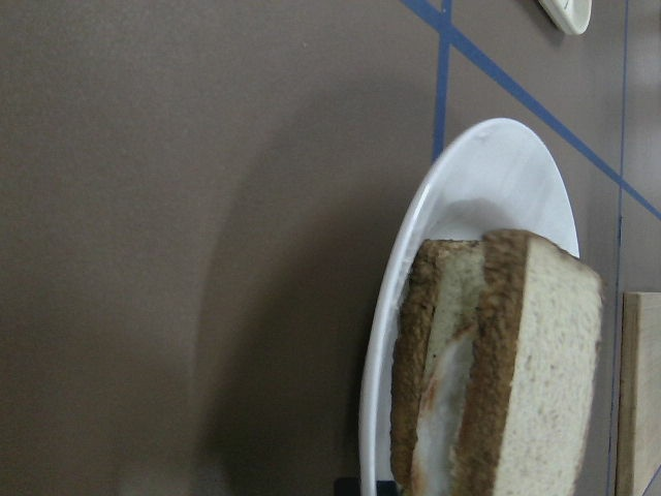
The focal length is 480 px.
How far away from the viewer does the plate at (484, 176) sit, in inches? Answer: 8.3 in
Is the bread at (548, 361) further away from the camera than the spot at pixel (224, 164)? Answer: Yes
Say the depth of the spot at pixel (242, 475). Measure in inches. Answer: 5.8 in
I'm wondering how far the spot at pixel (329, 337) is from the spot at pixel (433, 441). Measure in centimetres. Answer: 5.0 cm
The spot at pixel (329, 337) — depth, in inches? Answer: 6.9 in
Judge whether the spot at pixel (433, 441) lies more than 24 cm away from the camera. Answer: No
